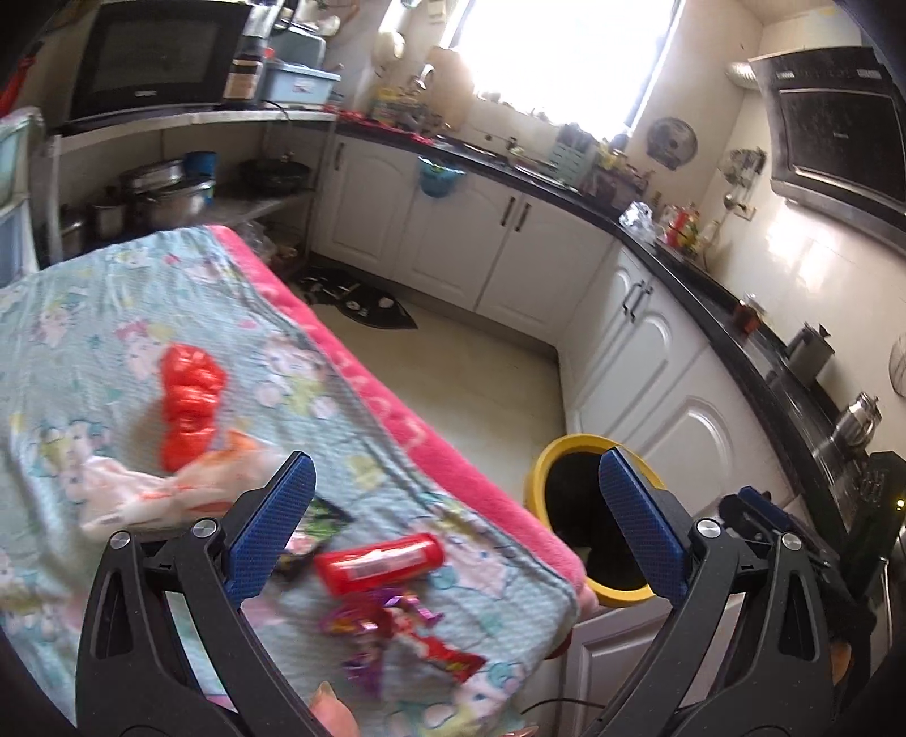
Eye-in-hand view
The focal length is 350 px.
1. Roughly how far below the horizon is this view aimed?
36 degrees.
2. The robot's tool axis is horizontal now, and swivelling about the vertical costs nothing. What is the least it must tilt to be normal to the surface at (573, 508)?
11 degrees.
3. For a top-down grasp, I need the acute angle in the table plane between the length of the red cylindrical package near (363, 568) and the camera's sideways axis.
28 degrees.
